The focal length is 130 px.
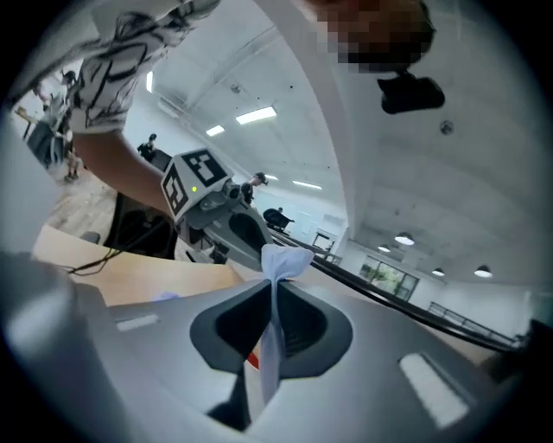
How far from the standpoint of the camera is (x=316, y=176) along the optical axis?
4967 millimetres

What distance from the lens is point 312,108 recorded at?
7.905ft

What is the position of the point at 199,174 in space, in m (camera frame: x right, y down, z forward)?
(-0.091, -0.048, 0.137)

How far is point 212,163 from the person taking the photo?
0.526 ft

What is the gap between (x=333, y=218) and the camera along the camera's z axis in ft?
16.29

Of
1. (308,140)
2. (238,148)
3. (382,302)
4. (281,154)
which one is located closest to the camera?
(382,302)

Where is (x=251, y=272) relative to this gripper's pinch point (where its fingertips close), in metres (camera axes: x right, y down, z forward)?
(-0.105, 0.211, 0.460)

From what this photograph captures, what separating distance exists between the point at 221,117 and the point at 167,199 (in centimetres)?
535.8

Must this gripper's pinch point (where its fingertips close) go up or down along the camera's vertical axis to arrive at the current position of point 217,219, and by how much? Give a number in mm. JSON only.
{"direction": "up", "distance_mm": 48}

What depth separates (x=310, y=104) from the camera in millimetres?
2308

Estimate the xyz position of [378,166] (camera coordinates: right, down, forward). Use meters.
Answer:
(2.676, -1.273, 2.773)

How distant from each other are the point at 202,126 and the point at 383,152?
6257 millimetres

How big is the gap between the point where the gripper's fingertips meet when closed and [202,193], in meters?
0.11

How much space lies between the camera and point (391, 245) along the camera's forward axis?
14.565ft

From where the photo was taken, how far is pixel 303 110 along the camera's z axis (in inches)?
100.39

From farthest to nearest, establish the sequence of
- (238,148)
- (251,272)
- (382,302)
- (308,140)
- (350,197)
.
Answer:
(238,148), (308,140), (350,197), (251,272), (382,302)

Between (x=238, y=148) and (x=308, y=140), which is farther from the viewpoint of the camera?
(x=238, y=148)

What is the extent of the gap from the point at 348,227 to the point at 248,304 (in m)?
5.45

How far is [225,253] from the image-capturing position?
0.512ft

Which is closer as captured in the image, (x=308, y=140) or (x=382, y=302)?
(x=382, y=302)

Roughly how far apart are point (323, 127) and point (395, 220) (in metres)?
4.21

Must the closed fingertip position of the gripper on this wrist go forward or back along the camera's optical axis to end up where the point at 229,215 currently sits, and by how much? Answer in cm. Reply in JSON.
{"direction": "forward", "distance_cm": 7.2}

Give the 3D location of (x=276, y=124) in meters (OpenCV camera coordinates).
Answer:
(0.024, -2.664, 3.367)

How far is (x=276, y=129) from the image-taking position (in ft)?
11.73

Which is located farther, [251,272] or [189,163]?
[251,272]

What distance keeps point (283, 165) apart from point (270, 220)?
4877 millimetres

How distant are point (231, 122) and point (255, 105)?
150.3 centimetres
